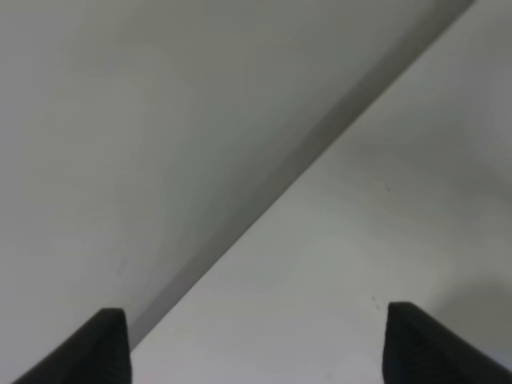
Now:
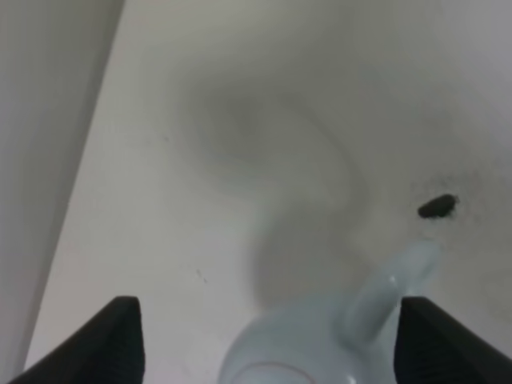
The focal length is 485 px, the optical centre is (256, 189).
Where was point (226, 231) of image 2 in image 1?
[416, 265]
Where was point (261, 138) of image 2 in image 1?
[484, 205]
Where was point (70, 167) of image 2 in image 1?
[277, 162]
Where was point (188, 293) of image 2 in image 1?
[355, 300]
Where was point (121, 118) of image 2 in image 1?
[352, 143]
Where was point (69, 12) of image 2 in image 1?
[342, 50]
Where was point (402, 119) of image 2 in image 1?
out of view
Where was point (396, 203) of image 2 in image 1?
out of view
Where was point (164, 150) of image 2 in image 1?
[383, 182]
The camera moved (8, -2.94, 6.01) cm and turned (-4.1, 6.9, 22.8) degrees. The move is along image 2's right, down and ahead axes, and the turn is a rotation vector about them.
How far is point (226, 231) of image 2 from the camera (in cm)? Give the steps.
Same point in image 1: (416, 265)
Lens distortion: small
With the camera's turn undone = (416, 265) rotated by (4.1, -6.9, -22.8) degrees = (364, 175)
Disparity in x = 364 - 226 = 138 px
Pixels from centre = 364 - 256 = 108 px
Depth = (focal length * move right - pixels from centre * move ahead) / disparity = (485 * 8 - 108 * 6.01) / 138 = (3880 - 649.08) / 138 = 3230.92 / 138 = 23.4 cm
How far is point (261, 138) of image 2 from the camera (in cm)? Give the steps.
Same point in image 1: (484, 205)
Lens distortion: small
With the camera's turn undone = (484, 205) rotated by (4.1, -6.9, -22.8) degrees = (401, 96)
Disparity in x = 401 - 261 = 140 px
Pixels from centre = 401 - 256 = 145 px
Depth = (focal length * move right - pixels from centre * move ahead) / disparity = (485 * 8 - 145 * 6.01) / 140 = (3880 - 871.45) / 140 = 3008.55 / 140 = 21.5 cm
